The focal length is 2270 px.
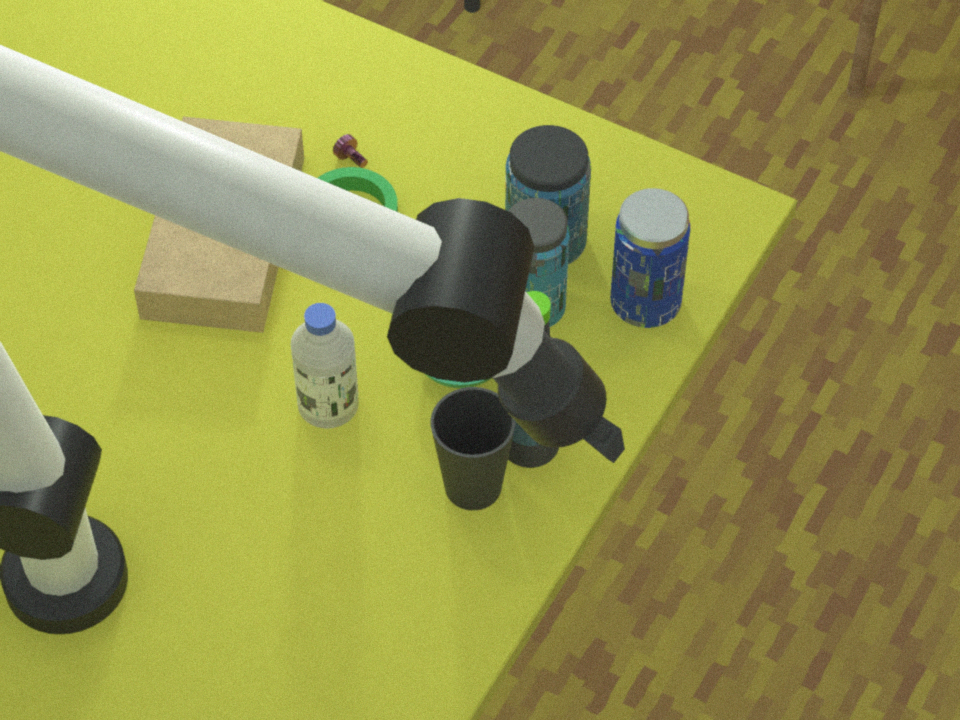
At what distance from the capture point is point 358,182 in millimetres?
2450

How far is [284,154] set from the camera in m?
2.426

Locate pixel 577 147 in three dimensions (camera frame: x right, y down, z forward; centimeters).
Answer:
(9.9, -21.6, 231.1)

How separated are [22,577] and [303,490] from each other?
286 mm

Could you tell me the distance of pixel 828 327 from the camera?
3515 millimetres

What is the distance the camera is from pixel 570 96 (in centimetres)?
379.4

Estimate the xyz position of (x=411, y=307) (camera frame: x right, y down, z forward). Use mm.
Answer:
(-47, -36, 1574)

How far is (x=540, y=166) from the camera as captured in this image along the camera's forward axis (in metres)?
2.297

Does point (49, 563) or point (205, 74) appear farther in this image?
point (205, 74)

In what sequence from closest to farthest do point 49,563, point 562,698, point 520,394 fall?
1. point 520,394
2. point 49,563
3. point 562,698

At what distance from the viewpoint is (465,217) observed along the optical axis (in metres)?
1.610

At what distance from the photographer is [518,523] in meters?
2.218

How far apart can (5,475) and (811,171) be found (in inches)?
79.48

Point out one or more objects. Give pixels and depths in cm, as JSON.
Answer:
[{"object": "bolt", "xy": [349, 150], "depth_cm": 247.0}, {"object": "bottle", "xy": [324, 368], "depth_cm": 219.8}]

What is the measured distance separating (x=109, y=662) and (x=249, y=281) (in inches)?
16.89

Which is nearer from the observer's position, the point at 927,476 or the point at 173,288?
the point at 173,288

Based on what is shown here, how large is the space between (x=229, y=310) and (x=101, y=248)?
185 mm

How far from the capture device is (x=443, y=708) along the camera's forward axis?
210.1 cm
